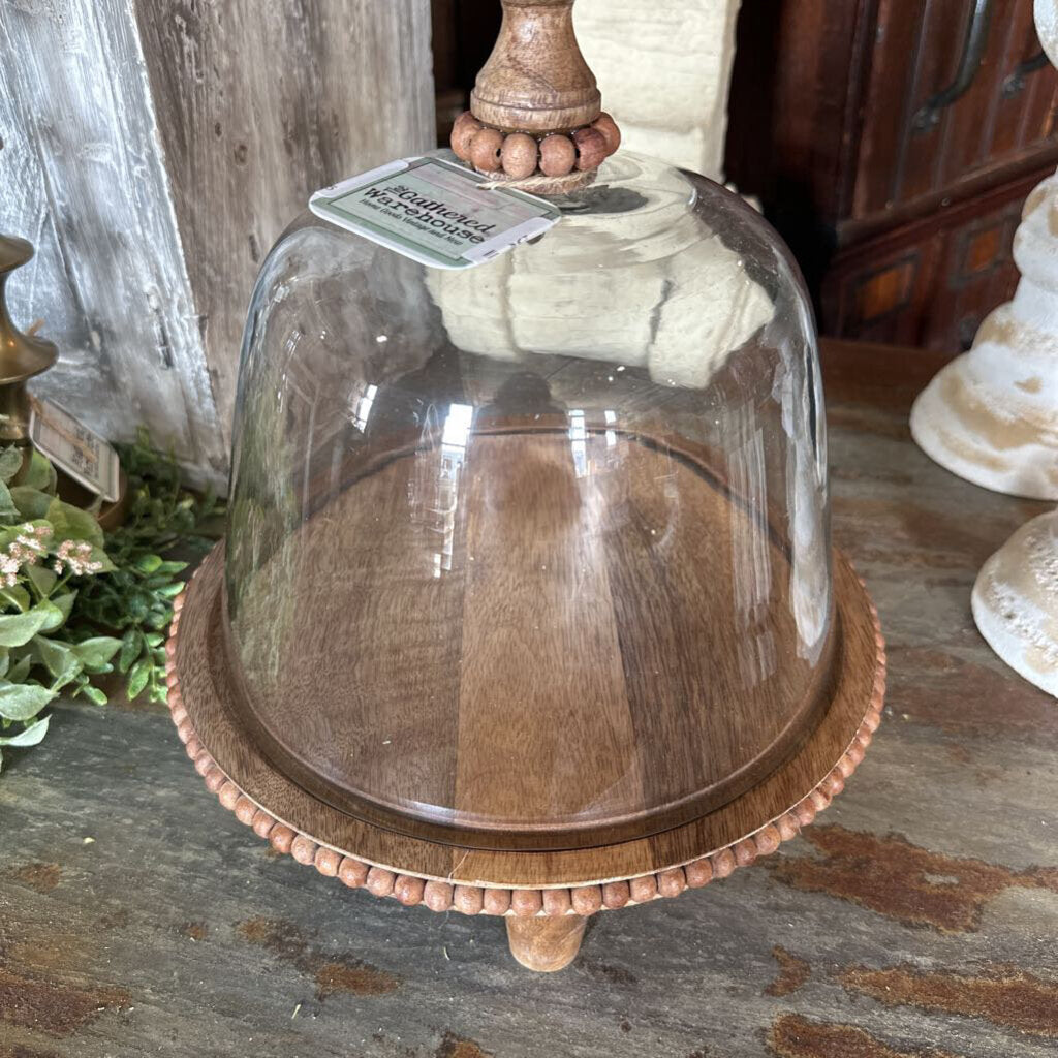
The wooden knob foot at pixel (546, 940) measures 0.030 m across.
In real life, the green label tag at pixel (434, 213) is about 0.090 m long.
